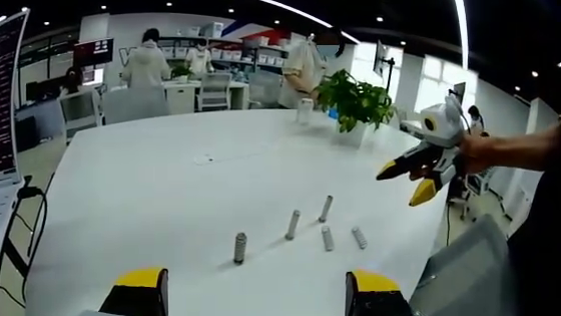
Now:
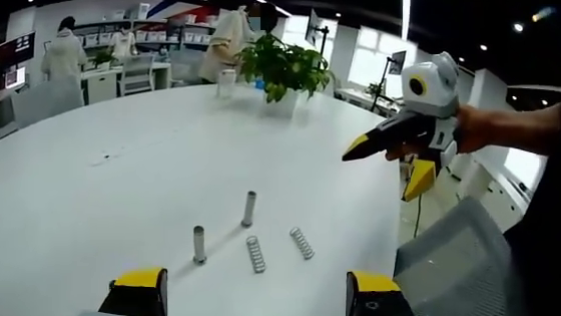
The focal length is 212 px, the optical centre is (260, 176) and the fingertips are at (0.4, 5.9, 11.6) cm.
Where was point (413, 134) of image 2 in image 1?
[430, 160]
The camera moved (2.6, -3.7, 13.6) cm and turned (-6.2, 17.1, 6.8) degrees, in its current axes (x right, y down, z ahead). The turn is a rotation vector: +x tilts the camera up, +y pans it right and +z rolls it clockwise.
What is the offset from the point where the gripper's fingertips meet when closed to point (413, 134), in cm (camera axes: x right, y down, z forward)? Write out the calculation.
In image 1: (430, 160)
Lens distortion: too large to triangulate
Estimated depth ≈ 22.7 cm
Right of the camera ≈ 20.6 cm
Down from the camera ≈ -5.6 cm
Offset = (right, down, depth) - fingertips = (20.6, -5.6, 22.7) - (0.4, 5.9, 11.6) = (20.2, -11.5, 11.1) cm
Would closing now pinch that exact spot? no
